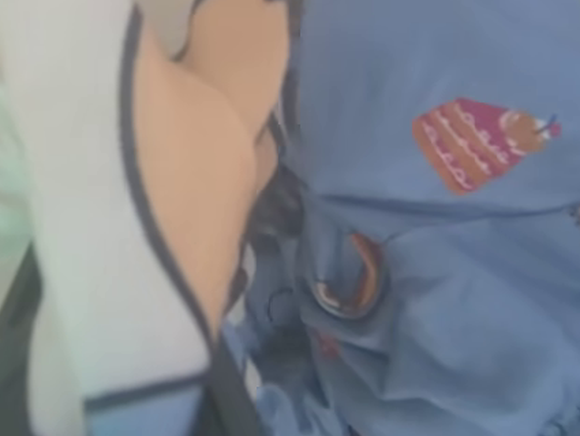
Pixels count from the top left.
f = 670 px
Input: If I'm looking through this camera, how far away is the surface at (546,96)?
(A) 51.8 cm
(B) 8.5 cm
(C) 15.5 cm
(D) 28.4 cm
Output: C
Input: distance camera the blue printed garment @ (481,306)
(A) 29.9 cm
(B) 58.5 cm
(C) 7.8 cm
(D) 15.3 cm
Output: D
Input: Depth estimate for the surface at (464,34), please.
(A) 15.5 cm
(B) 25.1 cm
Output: A
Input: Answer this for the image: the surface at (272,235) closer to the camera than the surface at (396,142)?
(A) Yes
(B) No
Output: B
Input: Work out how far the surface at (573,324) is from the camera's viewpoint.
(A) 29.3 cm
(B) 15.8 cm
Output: B
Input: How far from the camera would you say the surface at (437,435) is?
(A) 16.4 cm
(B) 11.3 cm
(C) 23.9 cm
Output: A
